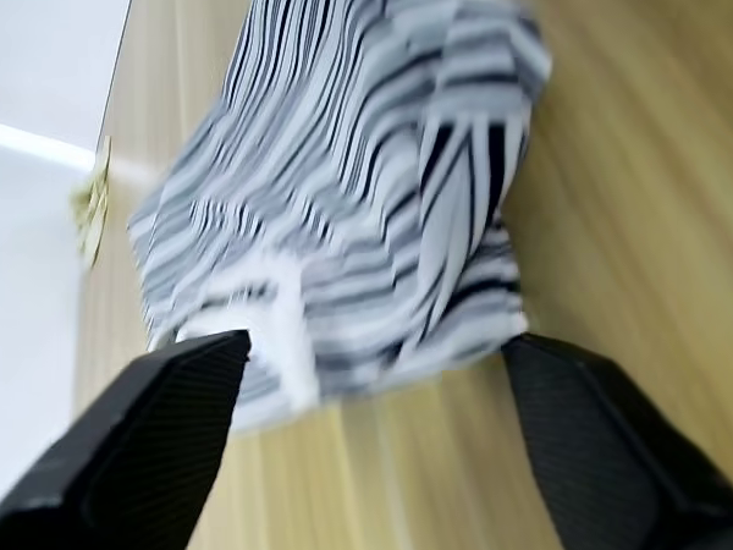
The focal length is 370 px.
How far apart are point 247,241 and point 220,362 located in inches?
5.29

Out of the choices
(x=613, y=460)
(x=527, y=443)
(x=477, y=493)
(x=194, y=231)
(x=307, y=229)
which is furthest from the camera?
(x=194, y=231)

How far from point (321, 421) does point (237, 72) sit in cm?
22.3

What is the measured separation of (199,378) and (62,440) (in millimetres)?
23

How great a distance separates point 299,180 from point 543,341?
0.463ft

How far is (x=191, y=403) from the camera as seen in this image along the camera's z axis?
0.232ft

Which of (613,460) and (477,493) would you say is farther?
(477,493)

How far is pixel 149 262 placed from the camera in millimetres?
306

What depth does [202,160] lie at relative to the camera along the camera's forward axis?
0.27 metres

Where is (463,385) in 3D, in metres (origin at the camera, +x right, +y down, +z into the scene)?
(0.033, 0.038, 0.123)

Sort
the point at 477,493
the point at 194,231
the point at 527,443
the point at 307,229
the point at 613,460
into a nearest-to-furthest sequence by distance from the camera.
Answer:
the point at 613,460 → the point at 527,443 → the point at 477,493 → the point at 307,229 → the point at 194,231

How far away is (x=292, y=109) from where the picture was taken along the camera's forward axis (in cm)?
19.8

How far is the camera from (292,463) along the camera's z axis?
7.30 inches

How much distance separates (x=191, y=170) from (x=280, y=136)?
110 mm

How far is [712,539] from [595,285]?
68mm

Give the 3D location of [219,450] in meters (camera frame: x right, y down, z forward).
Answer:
(-0.033, 0.039, 0.081)

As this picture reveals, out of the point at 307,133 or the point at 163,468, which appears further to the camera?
the point at 307,133

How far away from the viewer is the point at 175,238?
0.28 m

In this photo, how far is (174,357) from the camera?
0.07 metres

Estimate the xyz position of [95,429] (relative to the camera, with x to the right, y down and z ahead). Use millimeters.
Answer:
(-40, 23, 54)

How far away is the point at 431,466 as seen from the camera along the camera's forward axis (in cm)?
12.8

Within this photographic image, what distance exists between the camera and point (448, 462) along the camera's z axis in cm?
12.3

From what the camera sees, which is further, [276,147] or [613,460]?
[276,147]
